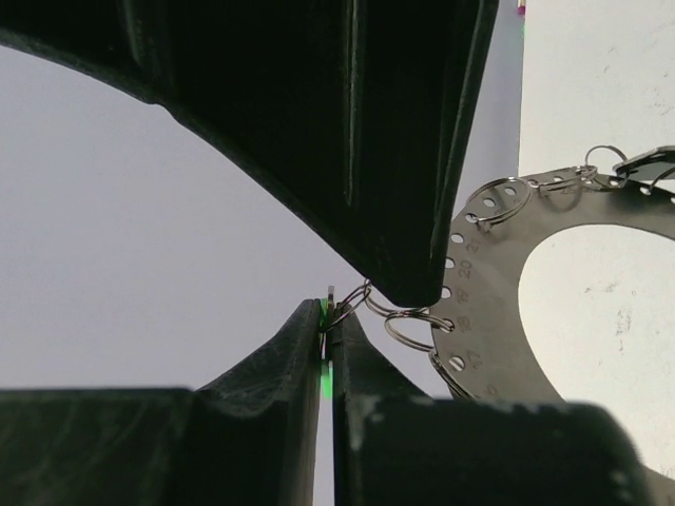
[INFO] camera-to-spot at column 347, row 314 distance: 13 centimeters.
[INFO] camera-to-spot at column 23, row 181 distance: 55 centimeters.
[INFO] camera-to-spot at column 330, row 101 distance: 9 centimeters.
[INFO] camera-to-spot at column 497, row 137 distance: 63 centimeters.
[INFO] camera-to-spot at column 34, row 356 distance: 55 centimeters.
